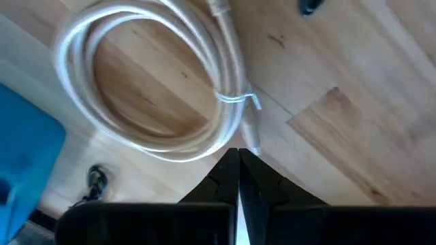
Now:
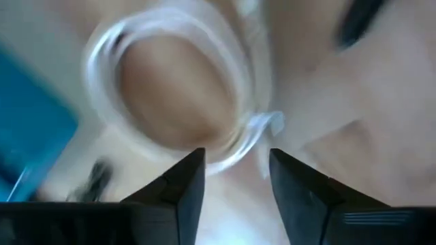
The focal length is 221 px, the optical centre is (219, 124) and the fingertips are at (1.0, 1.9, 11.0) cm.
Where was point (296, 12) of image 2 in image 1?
out of view
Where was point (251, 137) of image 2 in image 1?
[232, 118]
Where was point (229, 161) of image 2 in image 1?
[214, 148]
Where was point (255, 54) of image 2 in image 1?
[225, 30]
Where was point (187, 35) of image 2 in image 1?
[157, 18]
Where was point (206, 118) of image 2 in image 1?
[187, 108]
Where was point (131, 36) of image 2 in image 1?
[101, 29]
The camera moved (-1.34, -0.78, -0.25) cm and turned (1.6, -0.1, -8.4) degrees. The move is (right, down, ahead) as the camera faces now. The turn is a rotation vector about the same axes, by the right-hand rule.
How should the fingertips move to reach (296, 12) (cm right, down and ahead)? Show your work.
Match in image 1: out of view, so can't triangulate
Depth by eye ≈ 12.9 cm
Right of the camera = (x − centre x) × depth ÷ focal length = (296 − 219) × 12.9 ÷ 221 = 4.5 cm
Down from the camera = (y − centre y) × depth ÷ focal length = (12 − 124) × 12.9 ÷ 221 = -6.5 cm
Offset = (right, down, depth) − fingertips = (4.5, -6.5, 12.9) − (1.0, 1.9, 11.0) = (3.5, -8.4, 1.9) cm
Would closing now pinch that exact spot? no
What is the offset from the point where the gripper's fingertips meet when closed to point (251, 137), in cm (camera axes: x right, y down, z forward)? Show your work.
Match in image 1: (232, 118)
Lens distortion: small
With the camera's turn undone = (232, 118) rotated by (-1.6, 0.1, 8.4) degrees = (233, 126)
Disparity in x = 233 − 251 = -18 px
Pixels from centre = 233 − 219 = 14 px
Depth = (focal length × move right − pixels from centre × move ahead) ÷ disparity = (221 × (-1.34) − 14 × (-0.25)) ÷ (-18) = (-296.14 − (-3.5)) ÷ (-18) = -292.64 ÷ (-18) = 16.3 cm
Right of the camera = (x − centre x) × depth ÷ focal length = (251 − 219) × 16.3 ÷ 221 = 2.4 cm
Down from the camera = (y − centre y) × depth ÷ focal length = (137 − 124) × 16.3 ÷ 221 = 1.0 cm
Offset = (right, down, depth) − fingertips = (2.4, 1.0, 16.3) − (1.0, 1.9, 11.0) = (1.4, -0.9, 5.3) cm
Would closing now pinch that exact spot? no
